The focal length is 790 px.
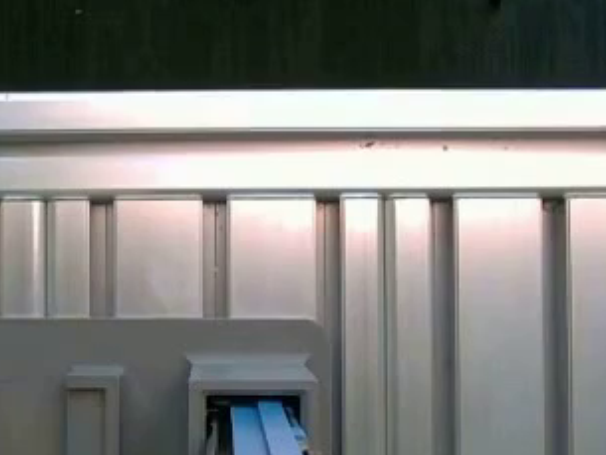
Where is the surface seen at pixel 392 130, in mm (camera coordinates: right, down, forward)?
(31, -34, 283)

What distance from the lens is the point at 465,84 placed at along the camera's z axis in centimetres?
112.9

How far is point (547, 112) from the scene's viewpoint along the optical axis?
28.8cm

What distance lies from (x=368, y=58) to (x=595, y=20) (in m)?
0.33

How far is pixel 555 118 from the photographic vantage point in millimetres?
288

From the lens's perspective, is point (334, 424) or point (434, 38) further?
point (434, 38)

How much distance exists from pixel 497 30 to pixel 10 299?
0.99 metres

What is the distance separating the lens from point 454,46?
1.13 meters

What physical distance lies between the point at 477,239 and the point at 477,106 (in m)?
0.05

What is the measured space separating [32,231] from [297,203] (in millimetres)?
93

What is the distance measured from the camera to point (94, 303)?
0.27 metres

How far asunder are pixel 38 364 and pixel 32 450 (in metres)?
0.03

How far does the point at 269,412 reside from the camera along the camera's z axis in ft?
0.72

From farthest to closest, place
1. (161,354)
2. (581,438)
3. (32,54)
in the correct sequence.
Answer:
1. (32,54)
2. (581,438)
3. (161,354)

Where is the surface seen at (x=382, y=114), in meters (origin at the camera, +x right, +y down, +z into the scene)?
(0.027, -0.040, 0.282)

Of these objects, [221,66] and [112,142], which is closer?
[112,142]

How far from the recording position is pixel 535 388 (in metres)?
0.28

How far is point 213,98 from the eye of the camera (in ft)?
0.90

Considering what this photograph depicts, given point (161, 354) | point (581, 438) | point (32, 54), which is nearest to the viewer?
point (161, 354)

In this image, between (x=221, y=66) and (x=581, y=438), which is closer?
(x=581, y=438)

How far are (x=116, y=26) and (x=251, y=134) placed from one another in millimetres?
876

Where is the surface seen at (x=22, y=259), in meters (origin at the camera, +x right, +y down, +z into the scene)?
(-0.098, 0.011, 0.265)

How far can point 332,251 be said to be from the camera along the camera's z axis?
0.28 meters
